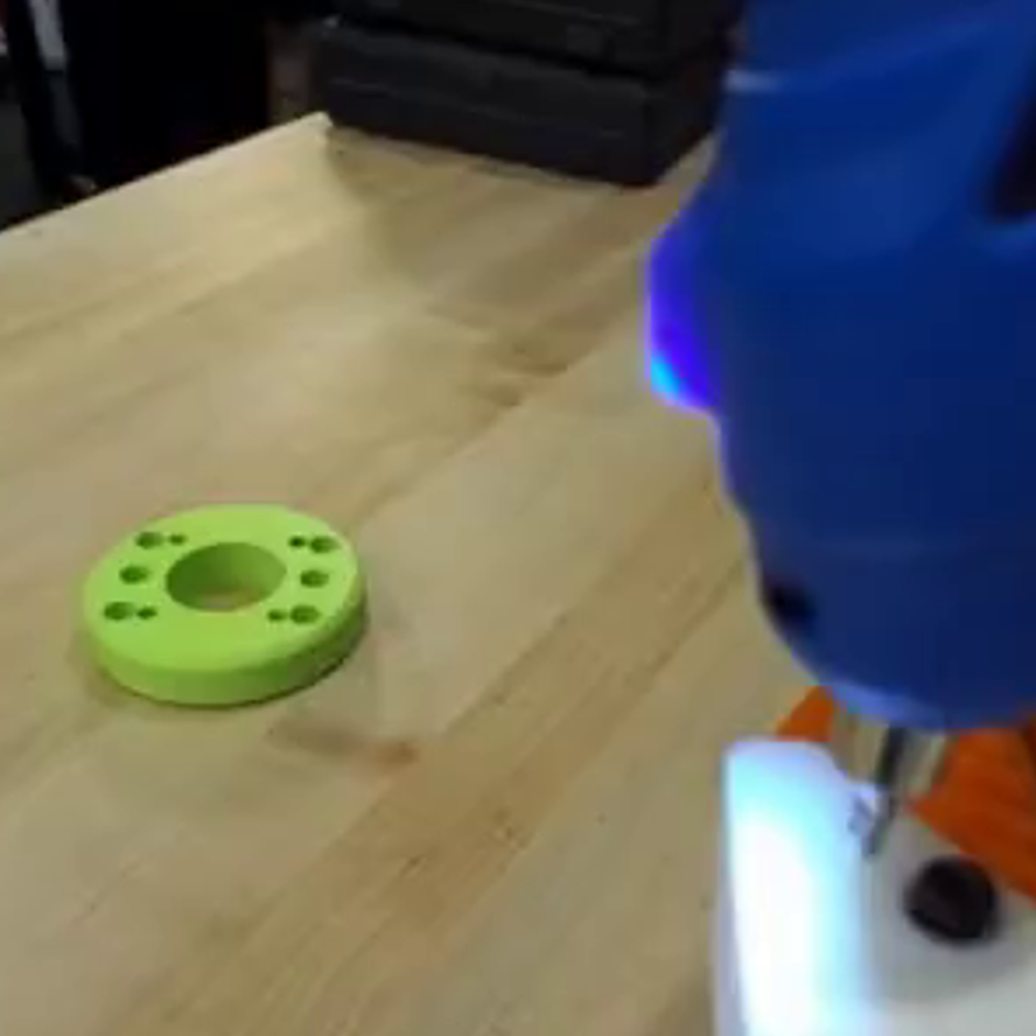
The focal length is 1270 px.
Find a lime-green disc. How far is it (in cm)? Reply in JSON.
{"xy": [225, 600], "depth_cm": 44.1}
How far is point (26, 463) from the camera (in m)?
0.502
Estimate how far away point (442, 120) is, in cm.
79.9
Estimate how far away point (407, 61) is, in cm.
78.2
